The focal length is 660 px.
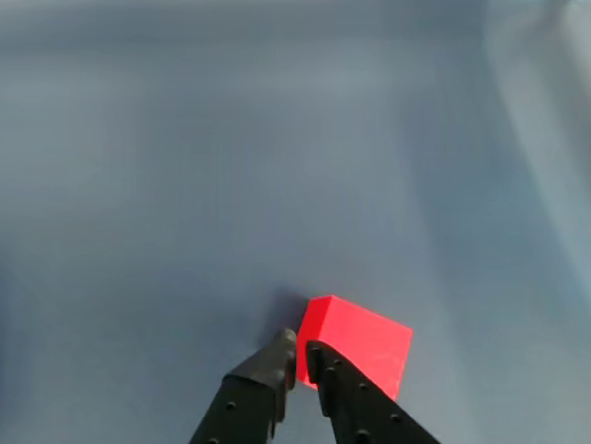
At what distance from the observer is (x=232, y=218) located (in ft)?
0.77

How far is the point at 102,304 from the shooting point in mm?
215

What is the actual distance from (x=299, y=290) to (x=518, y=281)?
8.8 cm

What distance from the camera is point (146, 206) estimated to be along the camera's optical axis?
231 millimetres

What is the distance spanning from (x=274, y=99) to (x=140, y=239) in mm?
78

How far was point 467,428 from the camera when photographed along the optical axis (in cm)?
21.9

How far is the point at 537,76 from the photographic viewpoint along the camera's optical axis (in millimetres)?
285

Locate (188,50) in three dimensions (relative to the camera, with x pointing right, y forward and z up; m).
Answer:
(-0.043, 0.256, 0.069)

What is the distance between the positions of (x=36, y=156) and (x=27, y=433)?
0.10 meters

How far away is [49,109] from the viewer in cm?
23.6

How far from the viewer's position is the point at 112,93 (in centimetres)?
24.4

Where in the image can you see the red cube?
[359, 343]

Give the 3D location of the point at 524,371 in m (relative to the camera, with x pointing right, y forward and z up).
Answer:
(0.088, 0.230, -0.057)

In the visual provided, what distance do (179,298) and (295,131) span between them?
0.08 meters

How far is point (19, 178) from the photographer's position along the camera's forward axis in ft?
0.74
